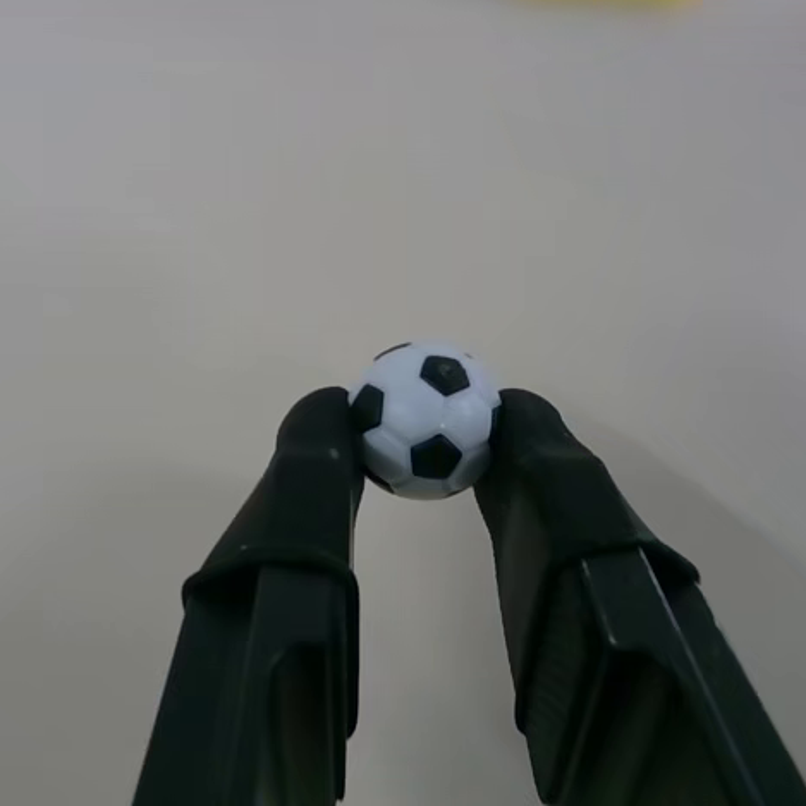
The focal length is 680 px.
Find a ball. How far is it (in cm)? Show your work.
Location: (425, 406)
Edges: (424, 342), (424, 499)
Size in pixels = 499 − 342 = 157 px
Physical size ≈ 2.1 cm
Depth = focal length × physical size / size in pixels = 680 × 2.1 / 157 = 9.1 cm
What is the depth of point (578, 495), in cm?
7.0
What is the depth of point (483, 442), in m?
0.09
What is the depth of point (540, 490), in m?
0.07
